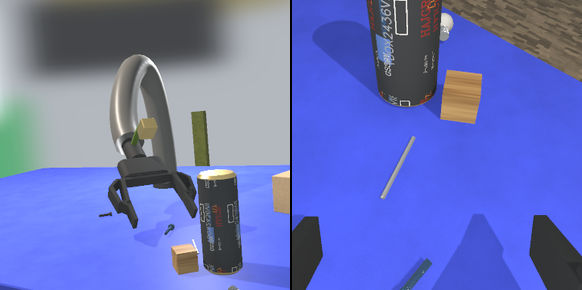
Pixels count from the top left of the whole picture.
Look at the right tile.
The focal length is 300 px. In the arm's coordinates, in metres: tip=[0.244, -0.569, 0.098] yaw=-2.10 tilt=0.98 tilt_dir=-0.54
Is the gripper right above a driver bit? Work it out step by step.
Driver bit: pixel (397, 168)
Where the gripper would land if it went straight down: (425, 258)
Gap right in the image ~ -0.020 m
Gap up in the image ~ 0.062 m
Image right, in the arm's axes = (cos(yaw), sin(yaw)) = (cos(-2.10), sin(-2.10)) = (-0.505, -0.863)
Image up, in the arm's axes = (-sin(yaw), cos(yaw)) = (0.863, -0.505)
Move = gap right * image right + gap up * image up = -0.020 * (-0.505, -0.863) + 0.062 * (0.863, -0.505) = (0.064, -0.014) m
New position = tip + move = (0.244, -0.569) + (0.064, -0.014) = (0.308, -0.583) m
Length of the move = sqrt(0.064**2 + (-0.014)**2) = 0.066 m
Lined up (within 0.02 m)? 0.066 >= 0.02, so no
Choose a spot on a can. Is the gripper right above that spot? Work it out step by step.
Can: pixel (405, 48)
Where the gripper would land if it went straight down: (425, 258)
Gap right in the image ~ -0.015 m
Gap up in the image ~ 0.125 m
Image right, in the arm's axes = (cos(yaw), sin(yaw)) = (cos(-2.10), sin(-2.10)) = (-0.505, -0.863)
Image up, in the arm's axes = (-sin(yaw), cos(yaw)) = (0.863, -0.505)
Move = gap right * image right + gap up * image up = -0.015 * (-0.505, -0.863) + 0.125 * (0.863, -0.505) = (0.115, -0.050) m
New position = tip + move = (0.244, -0.569) + (0.115, -0.050) = (0.359, -0.619) m
Length of the move = sqrt(0.115**2 + (-0.050)**2) = 0.125 m
Lined up (within 0.02 m)? 0.125 >= 0.02, so no
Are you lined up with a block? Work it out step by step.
Block: pixel (461, 97)
Where the gripper would land if it went straight down: (425, 258)
Gap right in the image ~ 0.028 m
Gap up in the image ~ 0.113 m
Image right, in the arm's axes = (cos(yaw), sin(yaw)) = (cos(-2.10), sin(-2.10)) = (-0.505, -0.863)
Image up, in the arm's axes = (-sin(yaw), cos(yaw)) = (0.863, -0.505)
Move = gap right * image right + gap up * image up = 0.028 * (-0.505, -0.863) + 0.113 * (0.863, -0.505) = (0.083, -0.081) m
New position = tip + move = (0.244, -0.569) + (0.083, -0.081) = (0.327, -0.650) m
Length of the move = sqrt(0.083**2 + (-0.081)**2) = 0.116 m
Lined up (within 0.02 m)? 0.116 >= 0.02, so no
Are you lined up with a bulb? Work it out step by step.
Bulb: pixel (445, 26)
Where the gripper would land if it went straight down: (425, 258)
Gap right in the image ~ 0.020 m
Gap up in the image ~ 0.237 m
Image right, in the arm's axes = (cos(yaw), sin(yaw)) = (cos(-2.10), sin(-2.10)) = (-0.505, -0.863)
Image up, in the arm's axes = (-sin(yaw), cos(yaw)) = (0.863, -0.505)
Move = gap right * image right + gap up * image up = 0.020 * (-0.505, -0.863) + 0.237 * (0.863, -0.505) = (0.194, -0.137) m
New position = tip + move = (0.244, -0.569) + (0.194, -0.137) = (0.438, -0.706) m
Length of the move = sqrt(0.194**2 + (-0.137)**2) = 0.237 m
Lined up (within 0.02 m)? 0.237 >= 0.02, so no
